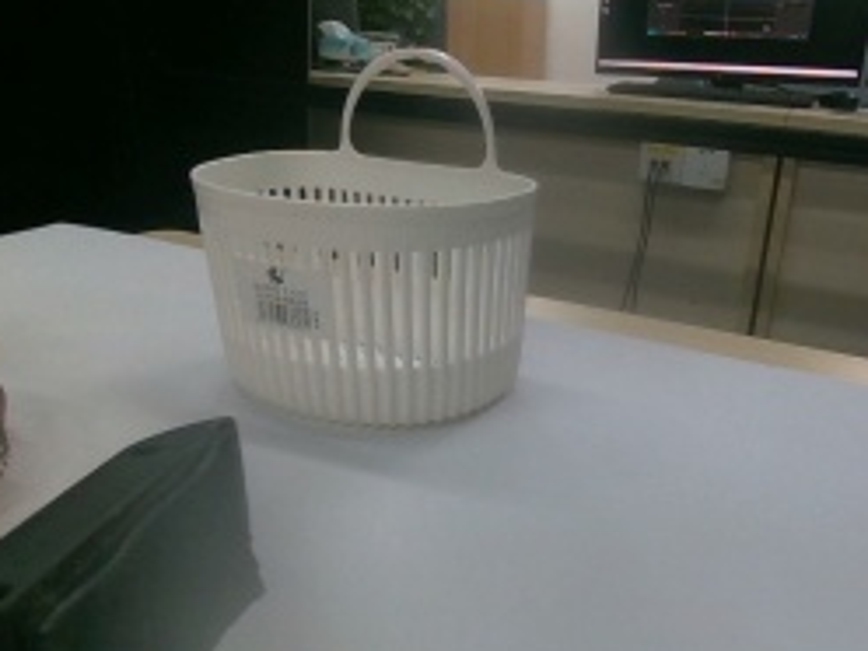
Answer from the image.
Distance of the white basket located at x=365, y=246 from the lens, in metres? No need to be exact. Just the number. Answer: 0.30
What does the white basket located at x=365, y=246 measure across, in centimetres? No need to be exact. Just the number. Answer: 14
